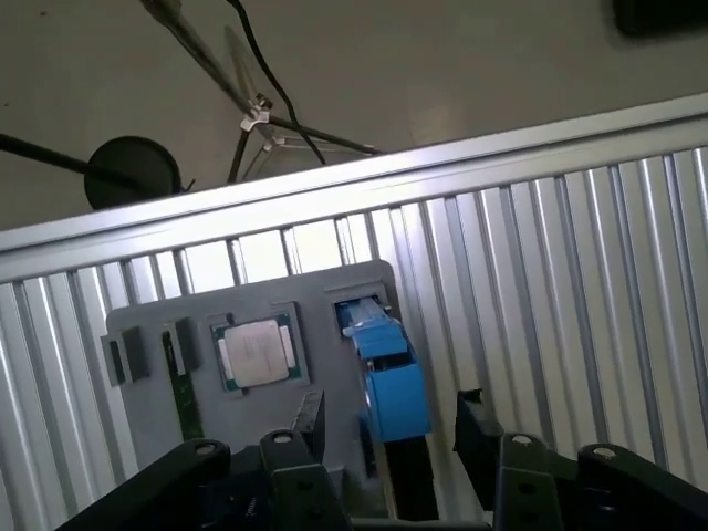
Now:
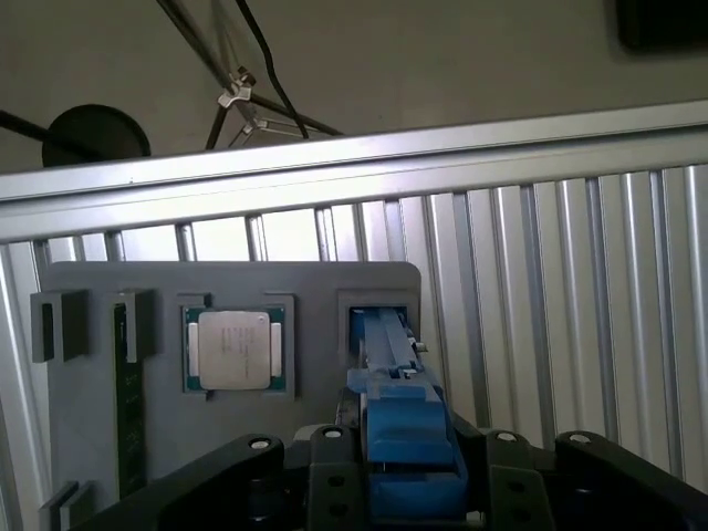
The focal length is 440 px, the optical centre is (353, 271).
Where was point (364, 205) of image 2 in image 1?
[373, 213]
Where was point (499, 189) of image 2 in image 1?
[484, 191]
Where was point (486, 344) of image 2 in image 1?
[480, 320]
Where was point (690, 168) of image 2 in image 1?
[645, 161]
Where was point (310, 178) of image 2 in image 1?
[326, 196]
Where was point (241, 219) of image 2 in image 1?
[277, 232]
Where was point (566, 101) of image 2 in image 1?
[569, 92]
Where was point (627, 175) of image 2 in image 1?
[590, 171]
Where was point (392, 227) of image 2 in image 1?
[397, 229]
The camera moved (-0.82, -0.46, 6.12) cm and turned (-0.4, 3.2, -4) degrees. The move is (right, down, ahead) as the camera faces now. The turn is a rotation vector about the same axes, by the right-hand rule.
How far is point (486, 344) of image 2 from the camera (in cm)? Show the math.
Match in image 1: (480, 320)
Lens distortion: small
Corrected for the turn = (480, 320) rotated by (0.4, -3.2, 4) degrees = (450, 324)
Parallax in x = 450 - 486 = -36 px
Pixels from centre = 450 - 353 = 97 px
Depth = (focal length · move right - pixels from centre · move ahead) / parallax = (440 · (-0.82) - 97 · 6.12) / (-36) = (-360.8 - 593.64) / (-36) = -954.44 / (-36) = 26.5 cm
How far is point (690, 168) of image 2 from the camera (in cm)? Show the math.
Match in image 1: (645, 161)
Lens distortion: small
Corrected for the turn = (645, 161) rotated by (0.4, -3.2, 4) degrees = (618, 181)
Parallax in x = 618 - 690 = -72 px
Pixels from centre = 618 - 353 = 265 px
Depth = (focal length · move right - pixels from centre · move ahead) / parallax = (440 · (-0.82) - 265 · 6.12) / (-72) = (-360.8 - 1621.8) / (-72) = -1982.6 / (-72) = 27.5 cm
